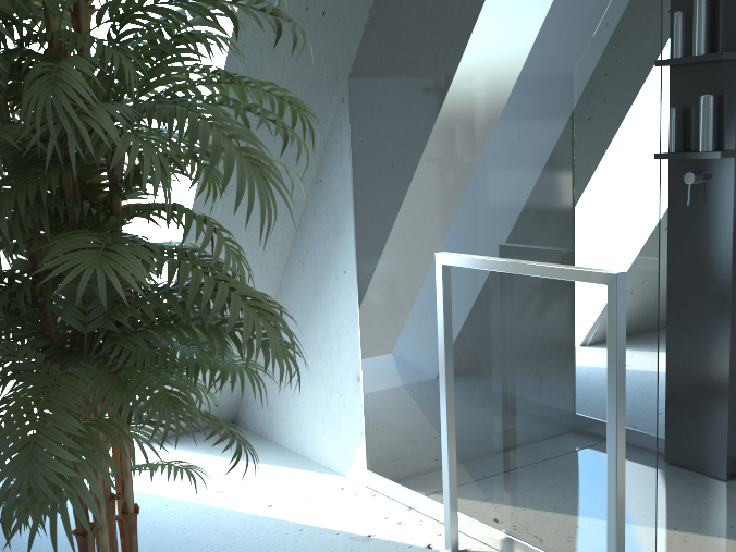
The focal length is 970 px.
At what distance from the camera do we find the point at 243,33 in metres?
2.78

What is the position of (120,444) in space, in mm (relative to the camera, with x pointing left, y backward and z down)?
(395, -1517, 269)

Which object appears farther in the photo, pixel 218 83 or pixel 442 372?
pixel 442 372

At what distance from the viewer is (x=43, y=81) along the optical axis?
1396 mm

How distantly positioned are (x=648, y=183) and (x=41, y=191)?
1291 millimetres

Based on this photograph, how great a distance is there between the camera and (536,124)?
7.97 feet

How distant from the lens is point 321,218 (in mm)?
3324

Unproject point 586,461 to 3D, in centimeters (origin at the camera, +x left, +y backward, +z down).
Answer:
(-55, -241, 46)

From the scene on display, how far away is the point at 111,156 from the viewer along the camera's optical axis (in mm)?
1751

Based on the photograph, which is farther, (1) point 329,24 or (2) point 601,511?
(1) point 329,24

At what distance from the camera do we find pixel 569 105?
7.64ft

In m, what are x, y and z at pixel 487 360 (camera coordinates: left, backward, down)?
(-0.33, -2.69, 0.24)

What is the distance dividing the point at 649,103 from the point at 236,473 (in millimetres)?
2041

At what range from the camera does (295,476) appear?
3.42 metres

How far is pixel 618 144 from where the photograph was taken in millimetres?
2221

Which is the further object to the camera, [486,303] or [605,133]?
[486,303]

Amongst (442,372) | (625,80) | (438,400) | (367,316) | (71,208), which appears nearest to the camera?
(71,208)

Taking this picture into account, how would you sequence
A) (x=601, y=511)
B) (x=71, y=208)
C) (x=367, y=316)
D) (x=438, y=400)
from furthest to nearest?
(x=367, y=316) → (x=438, y=400) → (x=601, y=511) → (x=71, y=208)

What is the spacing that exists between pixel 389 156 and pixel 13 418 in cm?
172

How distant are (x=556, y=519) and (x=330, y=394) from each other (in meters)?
1.11

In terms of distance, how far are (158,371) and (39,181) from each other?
416mm

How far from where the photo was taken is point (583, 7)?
7.43 feet

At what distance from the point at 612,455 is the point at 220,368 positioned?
964 millimetres
